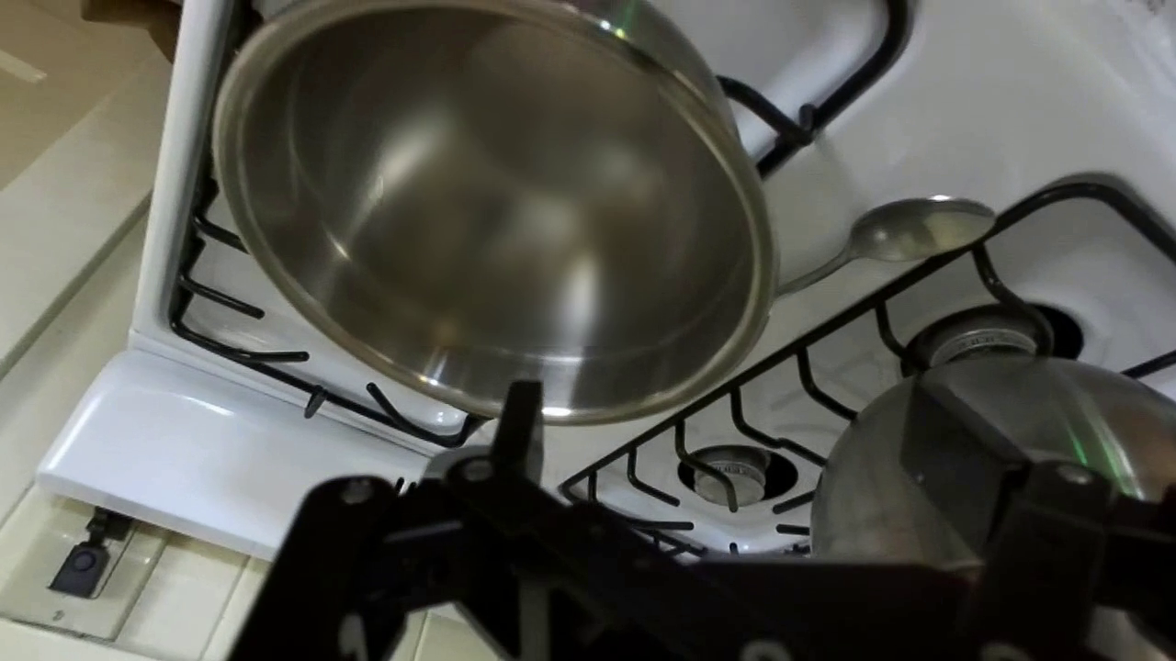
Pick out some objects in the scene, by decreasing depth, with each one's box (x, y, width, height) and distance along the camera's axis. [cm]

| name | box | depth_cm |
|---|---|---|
| metal spoon | [777, 196, 219, 100] | 30.4 |
| silver metal pot | [213, 0, 563, 424] | 26.2 |

